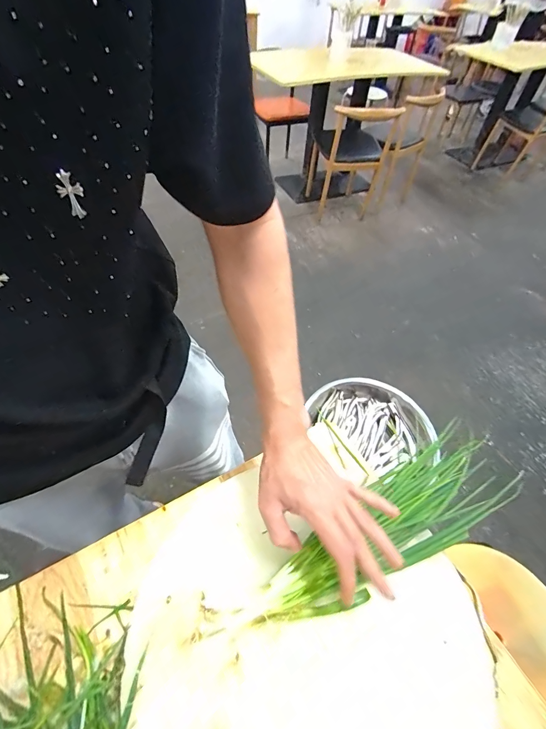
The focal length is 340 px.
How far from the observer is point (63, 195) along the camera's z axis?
0.22 metres

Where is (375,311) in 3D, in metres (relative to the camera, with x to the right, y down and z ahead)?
(0.541, -0.280, 1.778)

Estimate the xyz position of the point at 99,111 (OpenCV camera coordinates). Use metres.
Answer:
(-0.100, -0.145, 0.193)

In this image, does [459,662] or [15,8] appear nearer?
[15,8]

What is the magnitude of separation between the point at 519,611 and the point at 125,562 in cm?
75.6

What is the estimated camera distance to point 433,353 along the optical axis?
1.63 meters

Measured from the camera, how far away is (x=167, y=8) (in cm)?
17.2

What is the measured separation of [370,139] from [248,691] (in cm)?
262.6

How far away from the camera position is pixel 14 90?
0.17m

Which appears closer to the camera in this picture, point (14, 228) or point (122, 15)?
point (122, 15)

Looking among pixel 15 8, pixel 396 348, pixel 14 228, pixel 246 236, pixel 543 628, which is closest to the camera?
pixel 15 8

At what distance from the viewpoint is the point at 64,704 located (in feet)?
1.08

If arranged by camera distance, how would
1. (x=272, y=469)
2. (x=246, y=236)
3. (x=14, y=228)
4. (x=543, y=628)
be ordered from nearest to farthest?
(x=14, y=228), (x=246, y=236), (x=272, y=469), (x=543, y=628)

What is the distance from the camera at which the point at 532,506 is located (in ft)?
3.93

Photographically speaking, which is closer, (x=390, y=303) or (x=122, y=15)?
(x=122, y=15)

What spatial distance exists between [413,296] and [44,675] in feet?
6.27

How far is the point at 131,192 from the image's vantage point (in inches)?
8.78

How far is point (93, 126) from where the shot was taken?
19.8 cm

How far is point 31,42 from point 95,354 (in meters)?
0.23

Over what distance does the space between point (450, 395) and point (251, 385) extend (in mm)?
899

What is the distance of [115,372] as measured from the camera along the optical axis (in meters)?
0.35

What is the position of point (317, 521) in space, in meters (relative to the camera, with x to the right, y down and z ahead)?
(0.043, 0.153, 0.331)

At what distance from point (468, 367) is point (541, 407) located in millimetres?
318
